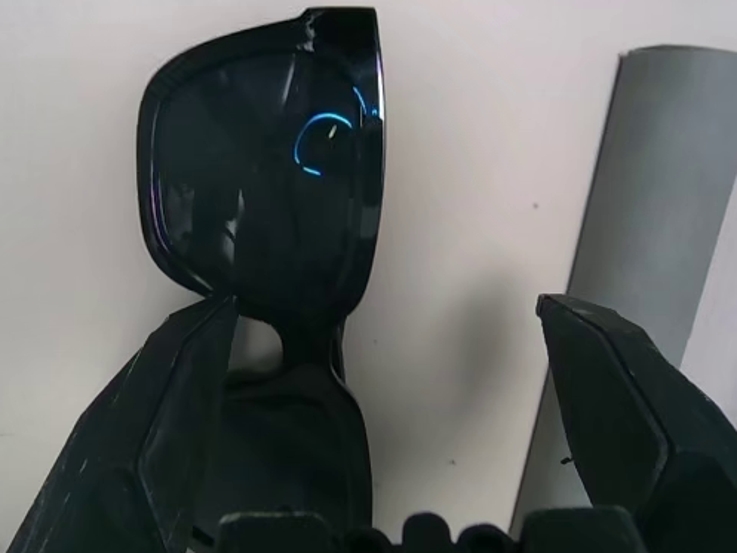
Of the sunglasses at <261, 193> and the case at <662, 209>, the camera is farther from the case.
The sunglasses at <261, 193> and the case at <662, 209> are 9.9 centimeters apart.
In camera coordinates, the point at <37, 521> has a depth of 6.5 centimeters.
Seen from the camera, the point at <679, 119> lies further off than the point at <315, 269> by about 2.1 centimeters.
The camera sees the point at <122, 24> at a depth of 11.1 centimeters.
Straight-line distance, the point at <122, 24> to the point at <315, 269>: 6.2 centimeters.
